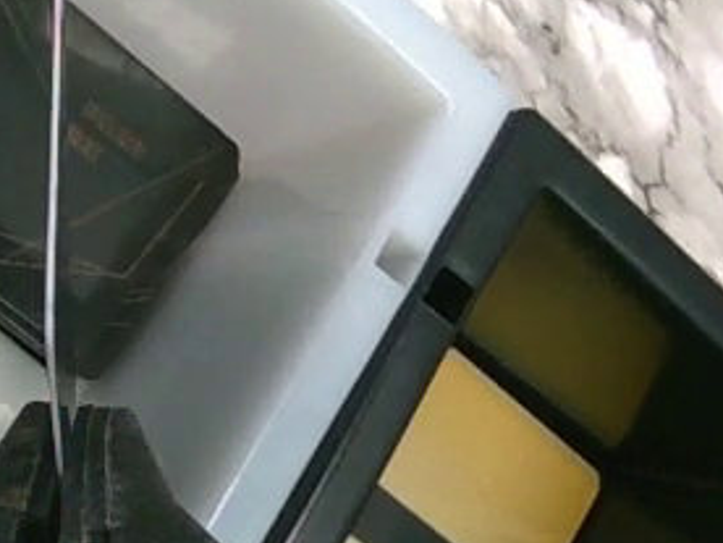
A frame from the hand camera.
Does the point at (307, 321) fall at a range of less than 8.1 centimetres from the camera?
no
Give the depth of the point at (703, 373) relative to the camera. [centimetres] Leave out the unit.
22.3
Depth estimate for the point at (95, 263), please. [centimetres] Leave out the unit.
21.1
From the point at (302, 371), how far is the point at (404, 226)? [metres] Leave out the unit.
0.028
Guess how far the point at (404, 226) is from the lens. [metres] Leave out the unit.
0.177
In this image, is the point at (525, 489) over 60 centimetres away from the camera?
no
